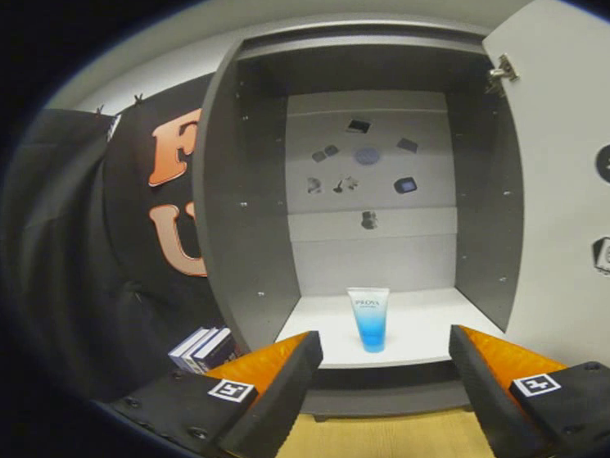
Along the viewing direction, how far away is the small tube at [368, 319]?
Answer:
34.2 centimeters
Please report the distance between the lens and the surface at [579, 271].
Answer:
14.6 centimeters
Can you tell me which is farther away, the surface at [500, 224] or the surface at [316, 141]?
Answer:
The surface at [316, 141]
Is the surface at [540, 306] nearer the camera than the surface at [399, 235] is?
Answer:
Yes
what depth is the surface at [411, 120] at
Answer:
52.2 centimeters
Estimate depth: the surface at [438, 428].
Answer:
38.1 centimeters
